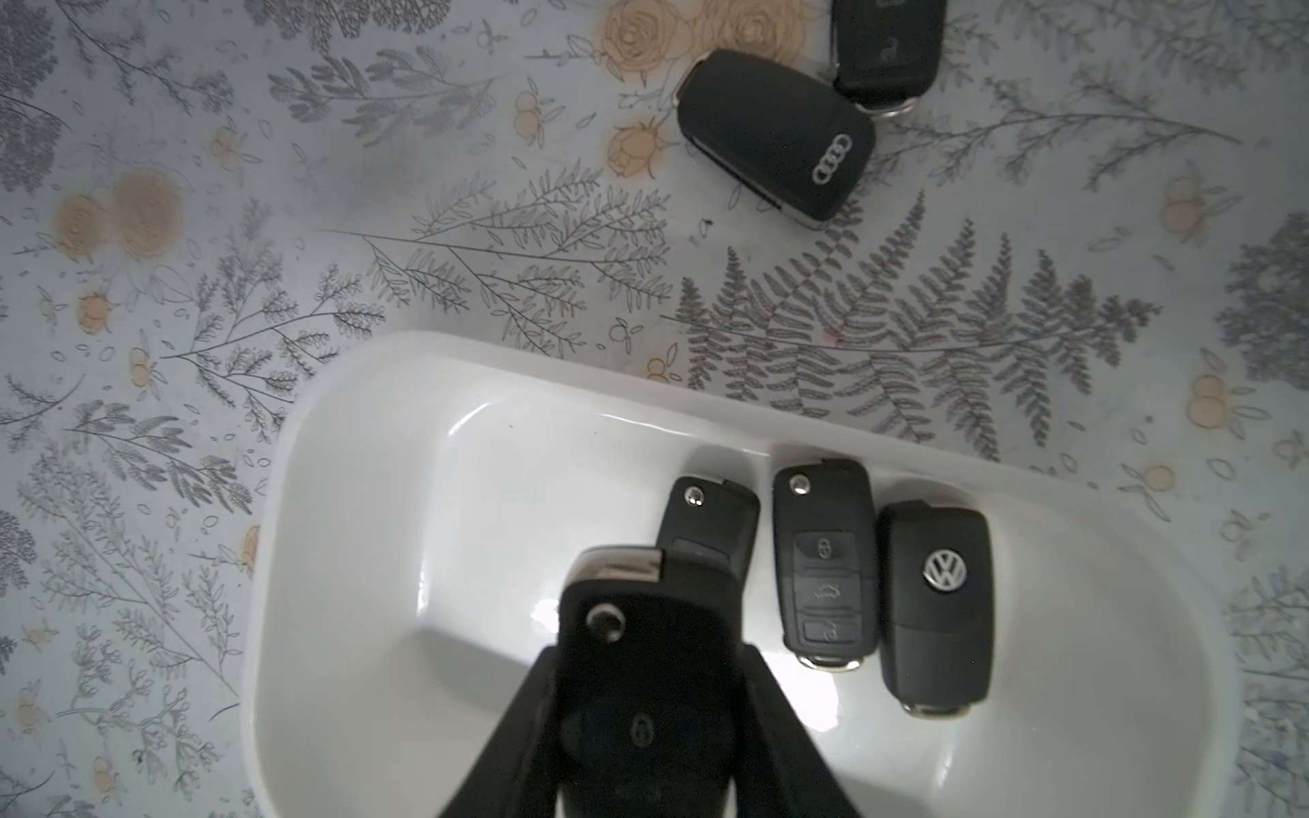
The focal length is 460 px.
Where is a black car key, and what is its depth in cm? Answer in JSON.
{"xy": [770, 123], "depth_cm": 15.0}
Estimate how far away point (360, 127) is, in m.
0.196
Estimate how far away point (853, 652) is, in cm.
15.5
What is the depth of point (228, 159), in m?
0.208
